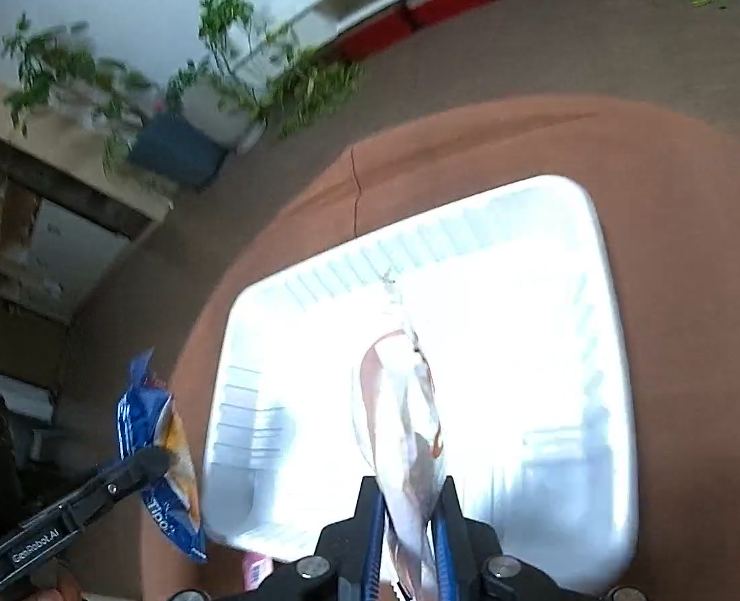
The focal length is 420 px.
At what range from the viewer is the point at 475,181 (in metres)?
0.296

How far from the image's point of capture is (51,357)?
3753 millimetres

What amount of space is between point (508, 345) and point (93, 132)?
2976 mm

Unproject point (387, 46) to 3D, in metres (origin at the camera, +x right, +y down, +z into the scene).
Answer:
(0.051, -1.213, 1.692)

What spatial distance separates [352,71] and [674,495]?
1.988m

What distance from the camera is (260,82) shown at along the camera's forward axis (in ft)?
5.897

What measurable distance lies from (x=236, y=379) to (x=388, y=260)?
15.7 centimetres

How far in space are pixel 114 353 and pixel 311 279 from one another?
2761mm

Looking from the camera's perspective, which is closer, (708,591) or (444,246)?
(708,591)

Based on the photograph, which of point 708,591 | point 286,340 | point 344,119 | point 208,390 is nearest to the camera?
point 708,591

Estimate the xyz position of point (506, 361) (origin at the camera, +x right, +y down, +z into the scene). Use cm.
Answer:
(7.5, 3.2, 21.7)

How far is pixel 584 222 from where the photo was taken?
196mm

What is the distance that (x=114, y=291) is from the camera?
3031mm

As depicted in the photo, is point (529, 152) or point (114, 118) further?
point (114, 118)

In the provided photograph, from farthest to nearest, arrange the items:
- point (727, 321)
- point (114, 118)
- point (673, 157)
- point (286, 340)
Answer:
point (114, 118) > point (286, 340) > point (673, 157) > point (727, 321)

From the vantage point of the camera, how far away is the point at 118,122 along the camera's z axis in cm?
197.8

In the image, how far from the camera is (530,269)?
23.1cm

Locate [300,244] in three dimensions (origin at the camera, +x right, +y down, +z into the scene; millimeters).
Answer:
(-68, -56, 401)

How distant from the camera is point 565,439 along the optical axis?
7.04 inches

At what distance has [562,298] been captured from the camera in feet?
0.692

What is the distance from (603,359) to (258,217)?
164.7cm

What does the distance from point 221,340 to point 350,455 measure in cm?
24.5
